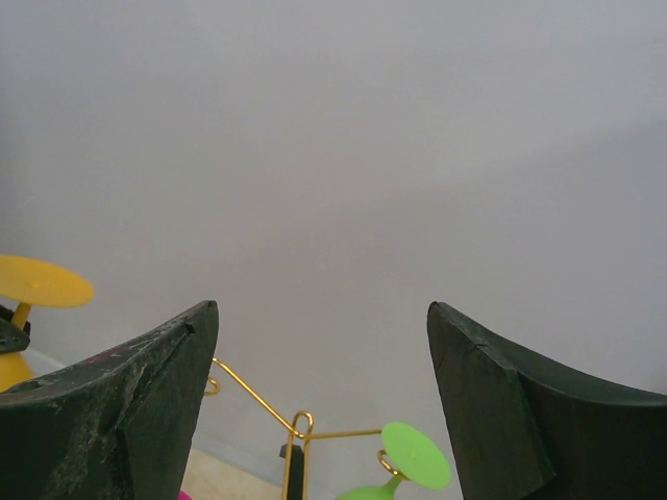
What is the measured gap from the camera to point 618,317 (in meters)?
0.53

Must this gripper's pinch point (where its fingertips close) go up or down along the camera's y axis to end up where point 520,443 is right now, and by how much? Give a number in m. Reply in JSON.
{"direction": "down", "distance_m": 0.017}

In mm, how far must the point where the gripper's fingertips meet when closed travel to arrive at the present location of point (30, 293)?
234

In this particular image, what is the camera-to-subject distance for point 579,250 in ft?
1.67

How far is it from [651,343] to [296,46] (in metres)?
0.59

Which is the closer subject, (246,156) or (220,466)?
(246,156)

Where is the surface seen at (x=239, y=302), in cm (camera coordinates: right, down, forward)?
(-13.5, 7.1, 58.6)

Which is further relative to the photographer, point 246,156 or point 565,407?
point 246,156

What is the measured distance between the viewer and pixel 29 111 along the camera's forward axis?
1.772ft

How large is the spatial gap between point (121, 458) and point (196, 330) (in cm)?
4.9

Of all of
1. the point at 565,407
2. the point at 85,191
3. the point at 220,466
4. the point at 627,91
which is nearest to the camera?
the point at 565,407

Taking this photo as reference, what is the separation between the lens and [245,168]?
53.1cm

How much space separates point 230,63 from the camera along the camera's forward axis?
493mm

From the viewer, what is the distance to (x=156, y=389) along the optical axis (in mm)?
96

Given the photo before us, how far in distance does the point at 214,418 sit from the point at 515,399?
643mm

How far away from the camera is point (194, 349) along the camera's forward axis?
12.3 centimetres

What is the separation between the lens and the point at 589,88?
1.495 ft

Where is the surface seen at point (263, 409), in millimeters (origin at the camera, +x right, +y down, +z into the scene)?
(-108, 242, 629)

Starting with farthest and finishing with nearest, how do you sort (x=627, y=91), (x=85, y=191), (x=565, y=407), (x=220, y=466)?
(x=220, y=466) → (x=85, y=191) → (x=627, y=91) → (x=565, y=407)

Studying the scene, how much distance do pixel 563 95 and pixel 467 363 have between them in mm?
469

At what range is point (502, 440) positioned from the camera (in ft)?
0.28

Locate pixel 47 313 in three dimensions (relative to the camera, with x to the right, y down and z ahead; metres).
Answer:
(-0.442, 0.092, 0.624)

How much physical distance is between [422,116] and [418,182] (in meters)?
0.08

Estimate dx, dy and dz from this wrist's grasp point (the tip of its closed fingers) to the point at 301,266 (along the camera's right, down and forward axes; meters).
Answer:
(-0.039, -0.003, 0.412)

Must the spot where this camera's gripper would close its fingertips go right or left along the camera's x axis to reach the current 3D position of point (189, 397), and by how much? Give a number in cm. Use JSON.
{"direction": "left", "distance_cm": 3.8}

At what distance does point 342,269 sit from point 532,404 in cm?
48.1

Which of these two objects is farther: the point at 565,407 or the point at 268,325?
the point at 268,325
